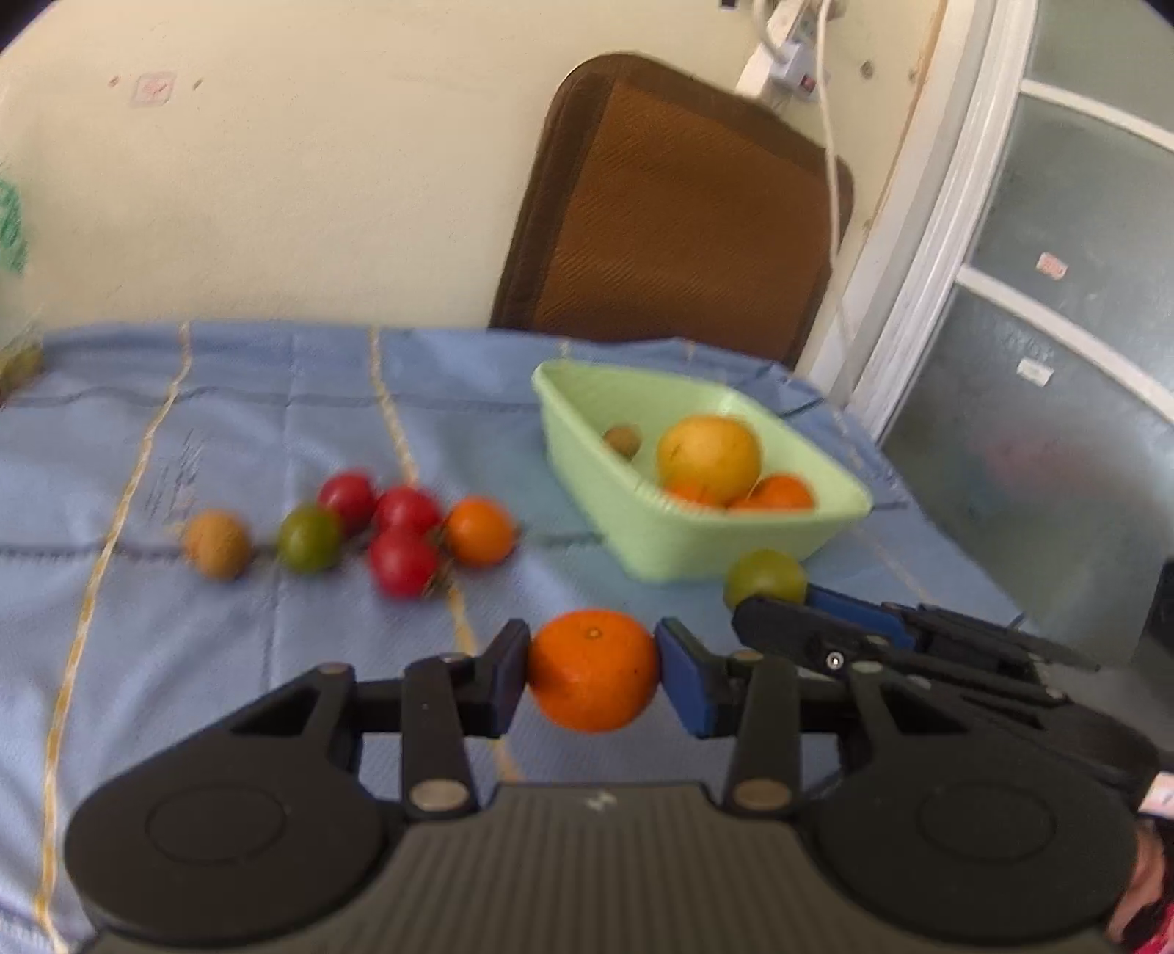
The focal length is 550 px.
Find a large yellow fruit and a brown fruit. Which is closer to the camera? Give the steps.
Large yellow fruit: at (711, 452), depth ≈ 29.3 cm
Brown fruit: at (218, 544), depth ≈ 16.9 cm
Comparison: 16.9 < 29.3
Closer to the camera: brown fruit
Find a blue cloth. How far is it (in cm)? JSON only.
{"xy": [275, 409], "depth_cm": 29.5}
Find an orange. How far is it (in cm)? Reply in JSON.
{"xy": [593, 671], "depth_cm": 13.0}
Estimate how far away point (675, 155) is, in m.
0.393
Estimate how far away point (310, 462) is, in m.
0.257
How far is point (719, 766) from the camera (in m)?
0.182
